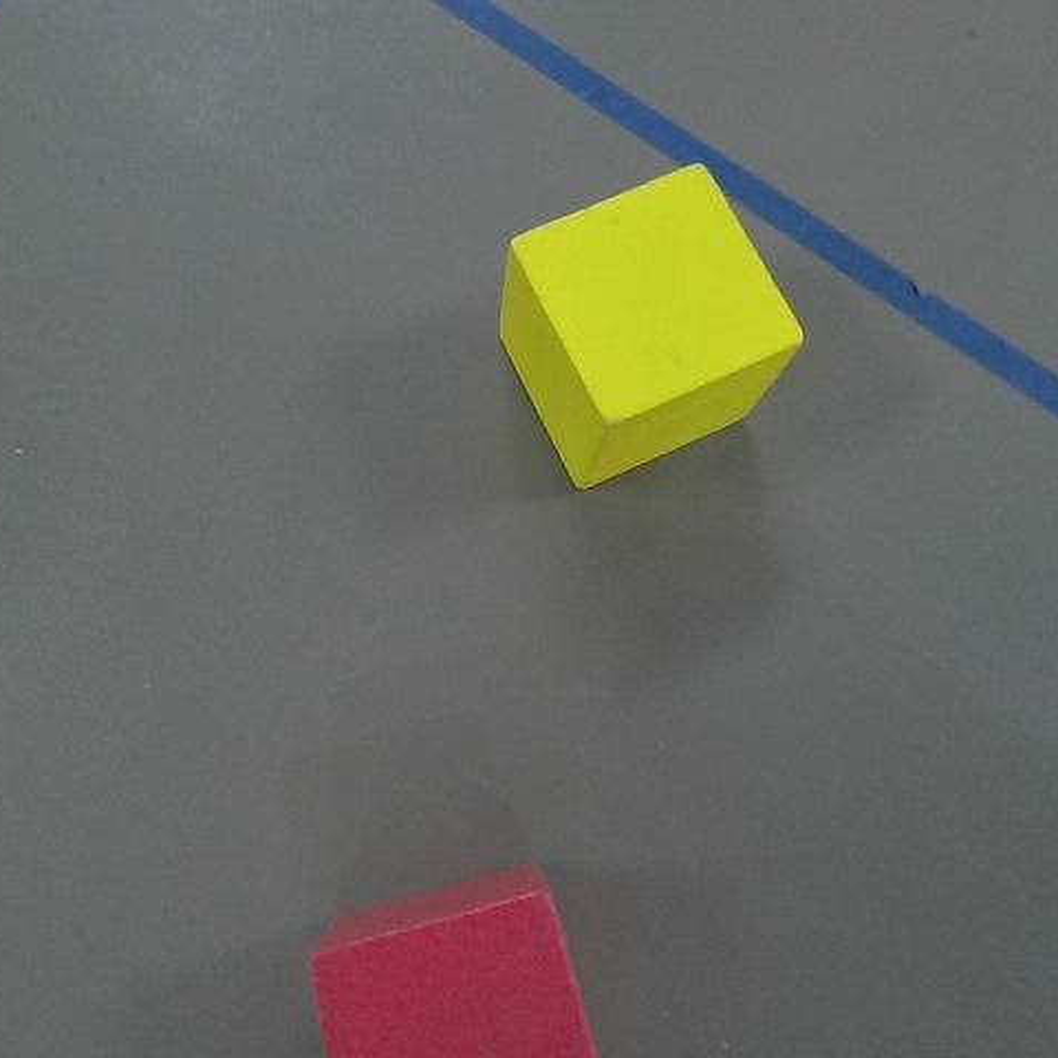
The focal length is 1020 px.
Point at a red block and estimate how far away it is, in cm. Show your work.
Location: (450, 970)
Edge pixels: (317, 1022), (572, 958)
Size in pixels = sqrt((572 - 317)^2 + (1022 - 958)^2) = 263 px
Physical size: about 5.1 cm
Depth = focal length * physical size / size in pixels = 1020 * 5.1 / 263 = 19.8 cm
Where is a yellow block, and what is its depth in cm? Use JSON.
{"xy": [649, 325], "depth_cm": 22.5}
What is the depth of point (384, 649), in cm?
26.1
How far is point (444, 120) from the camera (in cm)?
29.2
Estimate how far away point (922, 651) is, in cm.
25.9
